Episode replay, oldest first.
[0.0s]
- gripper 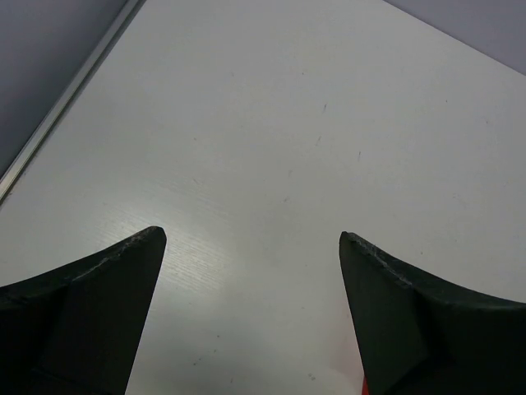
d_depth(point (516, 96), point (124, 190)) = 19.6 cm.
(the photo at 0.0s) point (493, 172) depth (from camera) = 51.2 cm.
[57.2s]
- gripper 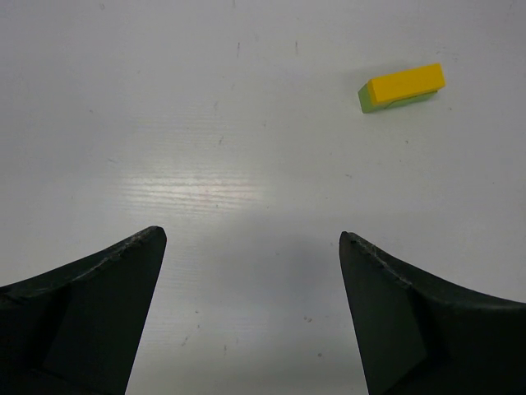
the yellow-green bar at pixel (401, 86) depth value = 32.4 cm.
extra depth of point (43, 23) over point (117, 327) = 23.8 cm.
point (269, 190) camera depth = 35.0 cm.
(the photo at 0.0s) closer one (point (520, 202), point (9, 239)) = Point (9, 239).
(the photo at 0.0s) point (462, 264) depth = 45.4 cm.
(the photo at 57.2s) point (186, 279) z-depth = 34.1 cm.
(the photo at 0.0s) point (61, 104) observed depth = 39.6 cm.
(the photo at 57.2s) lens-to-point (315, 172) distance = 35.3 cm.
